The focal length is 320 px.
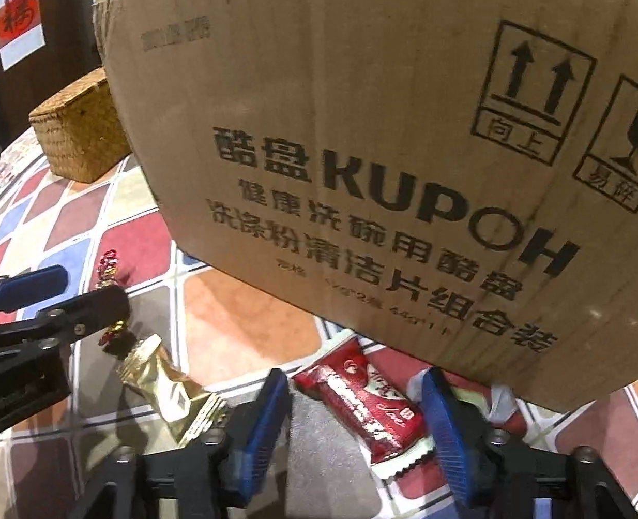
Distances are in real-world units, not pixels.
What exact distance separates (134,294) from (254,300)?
7.8 cm

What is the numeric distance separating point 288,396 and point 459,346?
6.8 cm

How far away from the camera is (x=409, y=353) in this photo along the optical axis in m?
0.128

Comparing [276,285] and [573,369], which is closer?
[573,369]

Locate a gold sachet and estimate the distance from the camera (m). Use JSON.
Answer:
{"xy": [172, 391], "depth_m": 0.118}

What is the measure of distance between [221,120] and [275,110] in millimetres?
21

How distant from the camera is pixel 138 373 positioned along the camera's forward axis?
0.124 m

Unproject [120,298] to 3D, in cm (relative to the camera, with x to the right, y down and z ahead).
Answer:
(-9.8, 1.6, 13.3)

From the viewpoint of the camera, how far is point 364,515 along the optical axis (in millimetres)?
91

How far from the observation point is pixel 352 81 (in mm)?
56

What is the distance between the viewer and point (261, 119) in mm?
75

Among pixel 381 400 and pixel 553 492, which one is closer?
pixel 553 492

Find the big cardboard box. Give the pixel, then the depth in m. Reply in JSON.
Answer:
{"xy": [402, 140], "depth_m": 0.061}

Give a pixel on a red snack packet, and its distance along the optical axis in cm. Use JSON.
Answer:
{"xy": [368, 406], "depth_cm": 10.5}

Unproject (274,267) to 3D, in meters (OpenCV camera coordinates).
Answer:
(-0.018, 0.003, 0.131)

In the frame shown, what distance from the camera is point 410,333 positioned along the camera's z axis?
0.115 metres

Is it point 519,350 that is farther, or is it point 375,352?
point 375,352

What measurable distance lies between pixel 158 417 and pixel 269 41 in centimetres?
14.7

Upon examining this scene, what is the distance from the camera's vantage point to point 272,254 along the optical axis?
0.123 m

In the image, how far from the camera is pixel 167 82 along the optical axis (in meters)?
0.080
